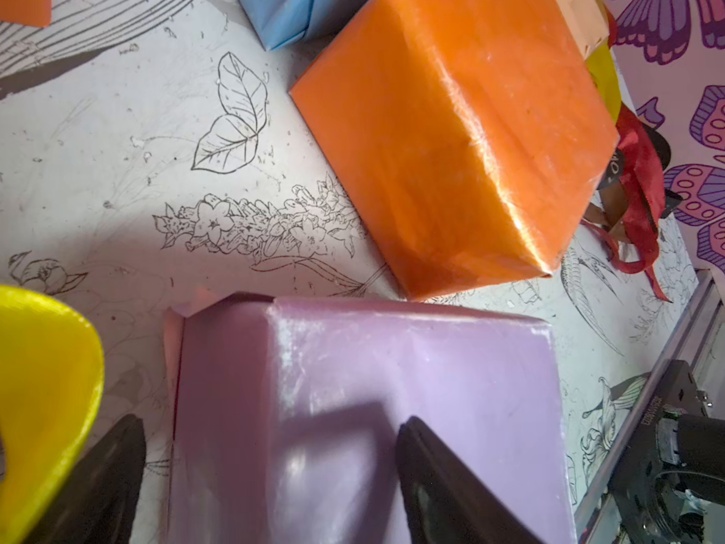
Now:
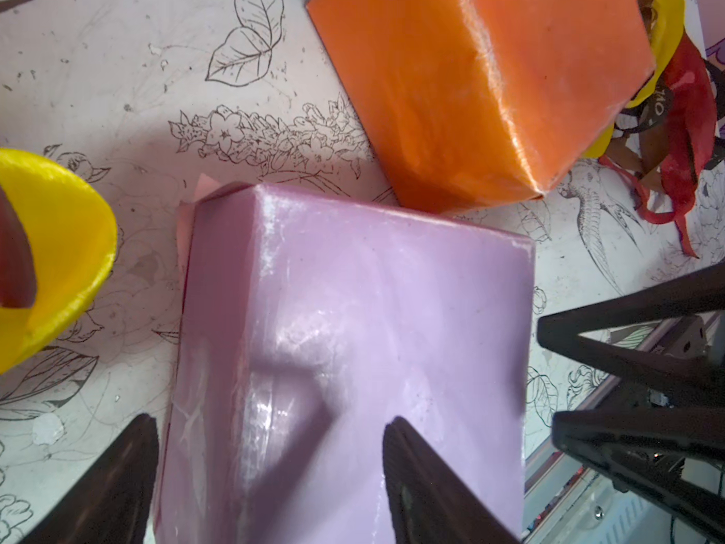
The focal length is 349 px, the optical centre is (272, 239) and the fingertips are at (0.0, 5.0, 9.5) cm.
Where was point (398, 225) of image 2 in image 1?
[421, 330]
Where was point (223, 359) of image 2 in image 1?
[237, 527]
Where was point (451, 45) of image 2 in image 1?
[443, 132]
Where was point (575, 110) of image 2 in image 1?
[564, 187]
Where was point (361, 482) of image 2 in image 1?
out of view
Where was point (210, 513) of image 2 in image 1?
out of view
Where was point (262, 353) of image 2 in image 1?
[288, 520]
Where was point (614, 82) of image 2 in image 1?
[590, 157]
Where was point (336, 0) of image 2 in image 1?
[320, 87]
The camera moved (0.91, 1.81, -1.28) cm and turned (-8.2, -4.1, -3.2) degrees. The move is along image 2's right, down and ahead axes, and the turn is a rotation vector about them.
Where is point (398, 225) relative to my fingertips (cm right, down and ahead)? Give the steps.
Match in image 1: (421, 330)
Lens distortion: small, but non-square pixels can throw off triangulation
Estimated depth ≈ 11.7 cm
Right of the camera = (x - centre x) × depth / focal length = (398 - 272) × 11.7 / 349 = 4.2 cm
Down from the camera = (y - centre y) × depth / focal length = (225 - 239) × 11.7 / 349 = -0.5 cm
From the fingertips = (right, down, depth) - fingertips = (4.2, -0.5, 11.7) - (0.0, 5.0, 9.5) = (4.2, -5.5, 2.2) cm
Would the fingertips close on that exact spot? no
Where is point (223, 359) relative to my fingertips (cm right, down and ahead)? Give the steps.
Match in image 1: (237, 527)
Lens distortion: small
With the camera's turn undone = (237, 527) rotated by (8.2, 4.1, 3.2) degrees = (251, 449)
Shift in y = 449 - 359 = 90 px
Pixels from centre = 449 - 239 = 210 px
Depth = (focal length × move down - pixels from centre × move ahead) / shift = (349 × 1.81 - 210 × (-1.28)) / 90 = (631.69 - (-268.8)) / 90 = 900.49 / 90 = 10.0 cm
Right of the camera ≈ -1.4 cm
Down from the camera ≈ 3.2 cm
From the fingertips = (right, down, depth) - fingertips = (-1.4, 3.2, 10.0) - (0.0, 5.0, 9.5) = (-1.4, -1.8, 0.5) cm
Would the fingertips close on that exact spot? maybe
